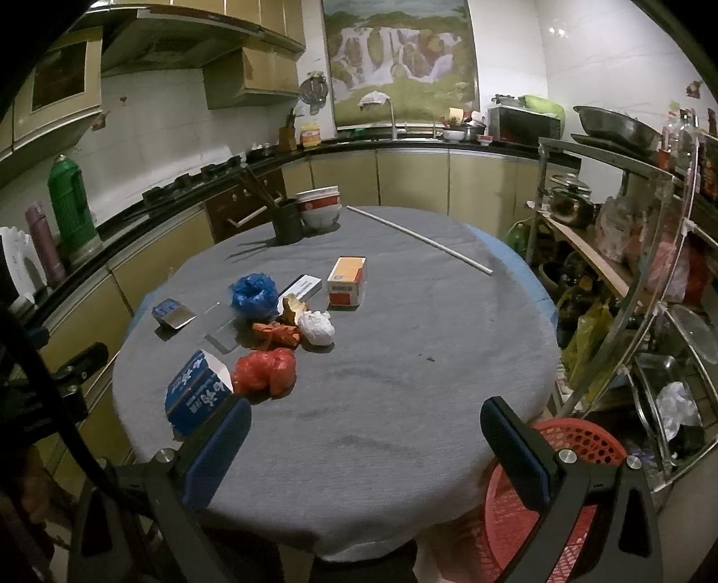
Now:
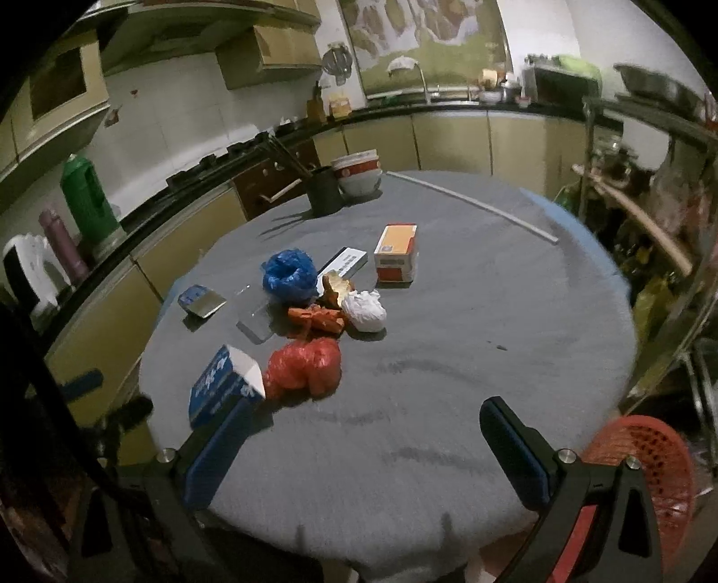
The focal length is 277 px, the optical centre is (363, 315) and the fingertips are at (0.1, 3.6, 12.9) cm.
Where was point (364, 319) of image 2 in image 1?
[316, 334]
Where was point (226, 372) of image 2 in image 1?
[201, 370]
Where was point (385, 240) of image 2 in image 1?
[337, 270]
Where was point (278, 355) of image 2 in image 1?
[244, 360]
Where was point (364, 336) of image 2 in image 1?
[315, 349]
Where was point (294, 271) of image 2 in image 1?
[259, 292]
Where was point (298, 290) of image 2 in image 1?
[262, 309]
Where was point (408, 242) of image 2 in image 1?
[356, 272]
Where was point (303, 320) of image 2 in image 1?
[265, 334]
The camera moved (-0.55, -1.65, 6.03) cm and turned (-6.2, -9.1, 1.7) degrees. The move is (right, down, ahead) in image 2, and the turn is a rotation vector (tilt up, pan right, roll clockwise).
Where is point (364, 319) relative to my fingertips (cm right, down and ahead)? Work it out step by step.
Same point in image 1: (316, 334)
Lens distortion: small
With the camera's turn undone = (316, 334) rotated by (6.2, 9.1, -1.7) degrees = (361, 305)
Disparity in y = 305 - 319 = -14 px
Pixels from centre = 305 - 315 = -10 px
Depth = (focal length · move down - pixels from centre · move ahead) / disparity = (277 · (-1.65) - (-10) · 6.03) / (-14) = (-457.05 - (-60.3)) / (-14) = -396.75 / (-14) = 28.3 cm
Right of the camera = (x - centre x) · depth / focal length = (364 - 363) · 28.3 / 277 = 0.1 cm
Down from the camera = (y - centre y) · depth / focal length = (319 - 315) · 28.3 / 277 = 0.4 cm
From the fingertips = (right, down, depth) - fingertips = (0.1, 0.4, 28.3) - (0.1, 3.6, 12.9) = (0.0, -3.2, 15.4) cm
Would closing now pinch that exact spot? no
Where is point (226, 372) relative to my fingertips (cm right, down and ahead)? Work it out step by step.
Same point in image 1: (201, 370)
Lens distortion: too large to triangulate
Depth ≈ 22.5 cm
Right of the camera ≈ -12.4 cm
Down from the camera ≈ 5.1 cm
From the fingertips = (right, down, depth) - fingertips = (-12.4, 5.1, 22.5) - (0.1, 3.6, 12.9) = (-12.5, 1.5, 9.6) cm
Would closing now pinch that exact spot? no
